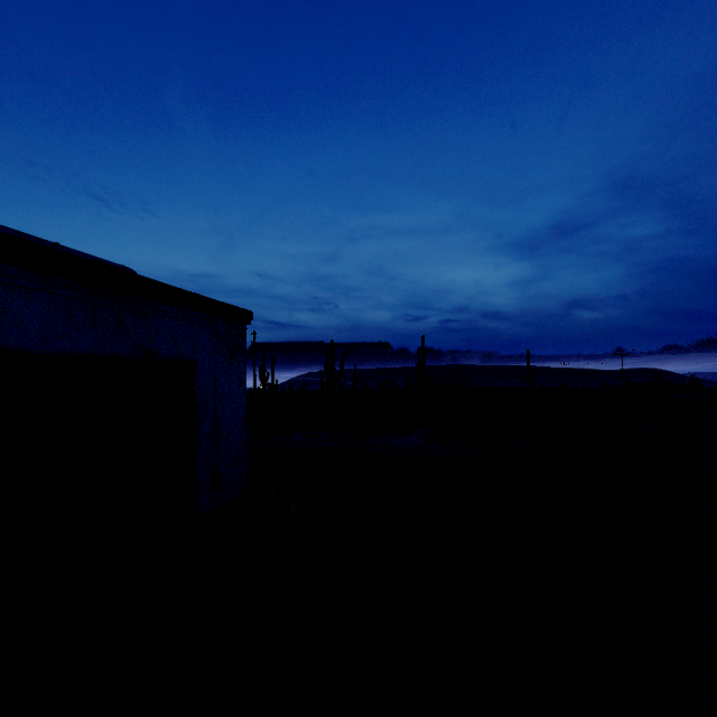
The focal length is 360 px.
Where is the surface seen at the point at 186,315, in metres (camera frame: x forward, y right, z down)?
(5.40, -2.59, -0.65)

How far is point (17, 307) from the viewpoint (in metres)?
3.32

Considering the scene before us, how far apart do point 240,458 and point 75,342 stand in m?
3.56

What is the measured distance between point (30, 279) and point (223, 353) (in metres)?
3.02

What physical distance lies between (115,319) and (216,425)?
240 centimetres

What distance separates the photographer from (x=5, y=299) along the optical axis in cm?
323

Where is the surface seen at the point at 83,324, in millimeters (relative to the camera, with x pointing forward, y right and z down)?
(3910, -3000, -373)

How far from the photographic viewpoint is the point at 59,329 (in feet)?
12.1

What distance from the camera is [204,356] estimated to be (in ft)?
19.0

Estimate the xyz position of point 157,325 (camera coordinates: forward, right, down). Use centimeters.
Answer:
(488, -274, -45)

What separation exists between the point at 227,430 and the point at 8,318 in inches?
141

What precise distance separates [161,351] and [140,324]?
48 cm

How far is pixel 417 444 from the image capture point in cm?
1884

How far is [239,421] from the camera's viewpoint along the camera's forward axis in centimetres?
664

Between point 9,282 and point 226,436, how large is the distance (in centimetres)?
374

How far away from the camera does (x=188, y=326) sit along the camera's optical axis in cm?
546

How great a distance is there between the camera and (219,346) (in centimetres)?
614

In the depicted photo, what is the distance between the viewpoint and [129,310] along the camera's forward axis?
14.7 feet
